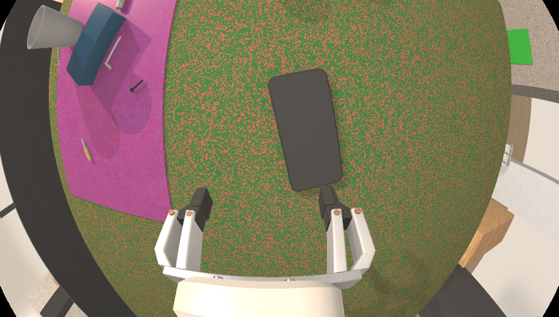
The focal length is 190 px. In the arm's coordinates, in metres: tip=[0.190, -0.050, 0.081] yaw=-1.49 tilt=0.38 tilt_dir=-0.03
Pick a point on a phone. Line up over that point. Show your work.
Phone: at (306, 128)
Going straight down, the gripper lands at: (266, 156)
Error right in the image ≈ 0.051 m
Error up in the image ≈ 0.036 m
Image right, in the arm's axes = (cos(yaw), sin(yaw)) = (cos(-1.49), sin(-1.49)) = (0.081, -0.997)
Image up, in the arm's axes = (-sin(yaw), cos(yaw)) = (0.997, 0.081)
Move = error right × image right + error up × image up = 0.051 × (0.081, -0.997) + 0.036 × (0.997, 0.081) = (0.040, -0.048) m
Goal = tip + move = (0.190, -0.050) + (0.040, -0.048) = (0.230, -0.098) m
Distance to move = √(0.040² + (-0.048)²) = 0.062 m
Lined up before the move (within 0.02 m)? 0.062 ≥ 0.02, so no
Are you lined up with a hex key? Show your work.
Hex key: at (111, 52)
Going straight down, the gripper lands at: (266, 156)
Error right in the image ≈ -0.234 m
Error up in the image ≈ 0.178 m
Image right, in the arm's axes = (cos(yaw), sin(yaw)) = (cos(-1.49), sin(-1.49)) = (0.081, -0.997)
Image up, in the arm's axes = (-sin(yaw), cos(yaw)) = (0.997, 0.081)
Move = error right × image right + error up × image up = -0.234 × (0.081, -0.997) + 0.178 × (0.997, 0.081) = (0.159, 0.248) m
Goal = tip + move = (0.190, -0.050) + (0.159, 0.248) = (0.349, 0.198) m
Distance to move = √(0.159² + 0.248²) = 0.295 m
Lined up (within 0.02 m)? 0.295 ≥ 0.02, so no
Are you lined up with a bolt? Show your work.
Bolt: at (132, 88)
Going straight down, the gripper lands at: (266, 156)
Error right in the image ≈ -0.186 m
Error up in the image ≈ 0.109 m
Image right, in the arm's axes = (cos(yaw), sin(yaw)) = (cos(-1.49), sin(-1.49)) = (0.081, -0.997)
Image up, in the arm's axes = (-sin(yaw), cos(yaw)) = (0.997, 0.081)
Move = error right × image right + error up × image up = -0.186 × (0.081, -0.997) + 0.109 × (0.997, 0.081) = (0.094, 0.194) m
Goal = tip + move = (0.190, -0.050) + (0.094, 0.194) = (0.284, 0.144) m
Distance to move = √(0.094² + 0.194²) = 0.216 m
Lined up (within 0.02 m)? 0.216 ≥ 0.02, so no
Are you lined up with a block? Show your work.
Block: at (98, 47)
Going straight down, the gripper lands at: (266, 156)
Error right in the image ≈ -0.248 m
Error up in the image ≈ 0.188 m
Image right, in the arm's axes = (cos(yaw), sin(yaw)) = (cos(-1.49), sin(-1.49)) = (0.081, -0.997)
Image up, in the arm's axes = (-sin(yaw), cos(yaw)) = (0.997, 0.081)
Move = error right × image right + error up × image up = -0.248 × (0.081, -0.997) + 0.188 × (0.997, 0.081) = (0.167, 0.262) m
Goal = tip + move = (0.190, -0.050) + (0.167, 0.262) = (0.357, 0.212) m
Distance to move = √(0.167² + 0.262²) = 0.311 m
Lined up (within 0.02 m)? 0.311 ≥ 0.02, so no
